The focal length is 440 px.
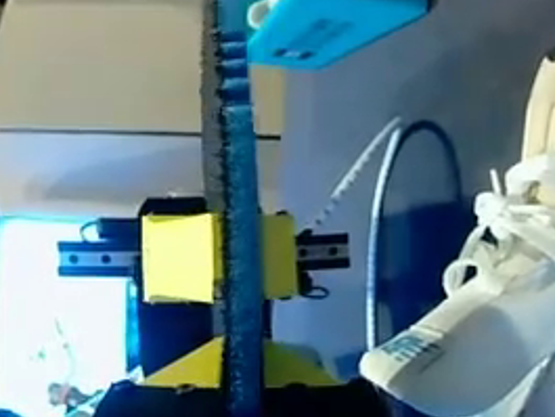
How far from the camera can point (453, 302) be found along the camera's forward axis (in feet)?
0.587

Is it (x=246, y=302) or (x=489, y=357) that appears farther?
(x=489, y=357)

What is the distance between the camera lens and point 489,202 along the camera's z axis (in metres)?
0.197

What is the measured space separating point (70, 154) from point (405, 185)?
1672mm

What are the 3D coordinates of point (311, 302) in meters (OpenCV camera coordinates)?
(0.060, 0.167, 0.766)

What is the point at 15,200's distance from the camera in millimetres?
1849

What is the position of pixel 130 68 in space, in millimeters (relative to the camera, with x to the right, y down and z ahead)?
(-636, -610, 1777)

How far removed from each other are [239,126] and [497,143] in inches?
11.44

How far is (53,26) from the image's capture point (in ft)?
5.667

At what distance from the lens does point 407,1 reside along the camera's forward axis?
0.383 meters

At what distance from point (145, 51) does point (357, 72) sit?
1.502m

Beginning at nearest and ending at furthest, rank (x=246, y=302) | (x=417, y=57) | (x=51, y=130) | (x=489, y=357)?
(x=246, y=302) < (x=489, y=357) < (x=417, y=57) < (x=51, y=130)

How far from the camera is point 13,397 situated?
5.217ft

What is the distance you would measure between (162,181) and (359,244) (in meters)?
1.507

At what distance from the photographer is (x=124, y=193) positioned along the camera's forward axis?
1941 mm

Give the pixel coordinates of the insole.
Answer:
(223,80)

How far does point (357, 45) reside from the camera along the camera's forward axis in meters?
0.537

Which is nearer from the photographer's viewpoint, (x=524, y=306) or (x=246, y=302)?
(x=246, y=302)
